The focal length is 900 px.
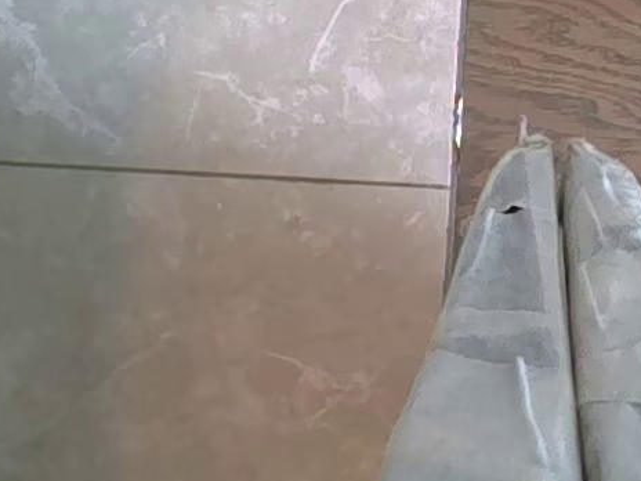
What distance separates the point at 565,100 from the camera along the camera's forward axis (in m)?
0.579

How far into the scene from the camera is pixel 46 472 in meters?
0.649

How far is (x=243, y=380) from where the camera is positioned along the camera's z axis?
619mm

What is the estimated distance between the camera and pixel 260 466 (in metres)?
0.616

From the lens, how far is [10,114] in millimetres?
657

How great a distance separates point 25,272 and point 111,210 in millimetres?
74

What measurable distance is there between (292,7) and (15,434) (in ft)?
1.149

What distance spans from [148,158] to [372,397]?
0.225 meters

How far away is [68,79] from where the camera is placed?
64.9 centimetres

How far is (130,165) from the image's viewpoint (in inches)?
25.15

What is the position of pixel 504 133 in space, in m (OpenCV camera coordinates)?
(0.129, -0.073, 0.585)

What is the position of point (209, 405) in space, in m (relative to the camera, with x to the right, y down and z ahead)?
(-0.069, 0.111, 0.624)

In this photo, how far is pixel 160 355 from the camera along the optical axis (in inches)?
24.87

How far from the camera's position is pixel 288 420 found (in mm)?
613

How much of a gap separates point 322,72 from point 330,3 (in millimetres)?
48

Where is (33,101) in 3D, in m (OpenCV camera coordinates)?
(-0.192, -0.097, 0.654)

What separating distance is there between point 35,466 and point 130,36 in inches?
11.92

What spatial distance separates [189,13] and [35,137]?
5.43 inches
